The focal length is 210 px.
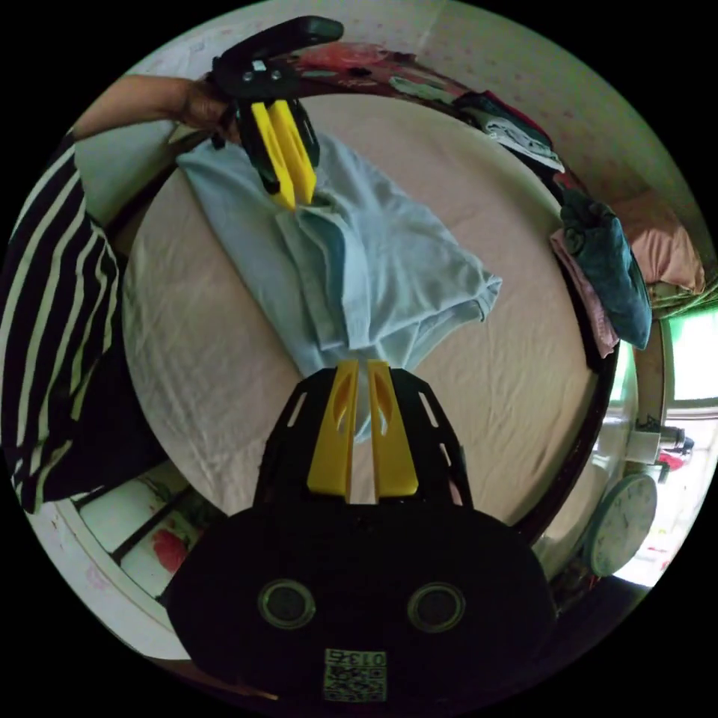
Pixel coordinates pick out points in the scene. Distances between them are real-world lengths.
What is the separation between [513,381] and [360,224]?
0.963 ft

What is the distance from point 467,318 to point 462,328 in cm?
1.5

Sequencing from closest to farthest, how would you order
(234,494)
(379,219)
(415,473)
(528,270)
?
(415,473), (234,494), (379,219), (528,270)

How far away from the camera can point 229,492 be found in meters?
0.188

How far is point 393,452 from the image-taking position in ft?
0.226

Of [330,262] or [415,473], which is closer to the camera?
[415,473]

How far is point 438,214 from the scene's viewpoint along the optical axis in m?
0.247

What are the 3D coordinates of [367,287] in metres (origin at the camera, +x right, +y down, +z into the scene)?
(0.007, -0.082, 0.209)

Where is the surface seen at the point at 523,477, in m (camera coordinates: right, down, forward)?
(0.266, 0.180, 0.249)

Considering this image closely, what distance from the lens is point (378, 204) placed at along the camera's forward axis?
232 millimetres

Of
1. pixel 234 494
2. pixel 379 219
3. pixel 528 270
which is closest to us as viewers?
pixel 234 494

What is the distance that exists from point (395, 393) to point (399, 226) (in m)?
0.242

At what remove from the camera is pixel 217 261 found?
197mm

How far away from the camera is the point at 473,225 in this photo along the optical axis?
10.11 inches

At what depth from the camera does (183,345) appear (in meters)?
0.188

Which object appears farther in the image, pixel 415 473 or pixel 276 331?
pixel 276 331

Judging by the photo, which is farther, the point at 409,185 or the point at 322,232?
the point at 409,185

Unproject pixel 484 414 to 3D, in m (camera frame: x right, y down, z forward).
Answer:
(0.160, 0.062, 0.238)

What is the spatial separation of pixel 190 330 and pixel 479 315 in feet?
1.123

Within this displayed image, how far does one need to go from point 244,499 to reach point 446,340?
0.993 ft

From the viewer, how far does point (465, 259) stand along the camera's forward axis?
240mm

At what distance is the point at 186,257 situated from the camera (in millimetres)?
190

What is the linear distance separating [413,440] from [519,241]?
0.422 meters
